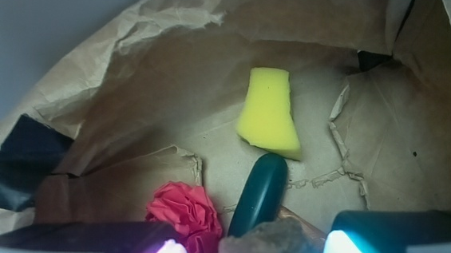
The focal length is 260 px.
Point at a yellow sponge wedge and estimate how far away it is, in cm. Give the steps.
Position in the image: (265, 123)
Opposite edges: (267, 149), (286, 71)
Size in the image = √((286 - 267)² + (149 - 71)²) = 80 px
Physical size ≈ 5.6 cm
Depth = focal length · physical size / size in the image = 260 · 5.6 / 80 = 18.2 cm
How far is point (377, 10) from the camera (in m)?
0.11
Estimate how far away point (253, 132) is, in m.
0.18
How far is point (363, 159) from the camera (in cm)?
19.0
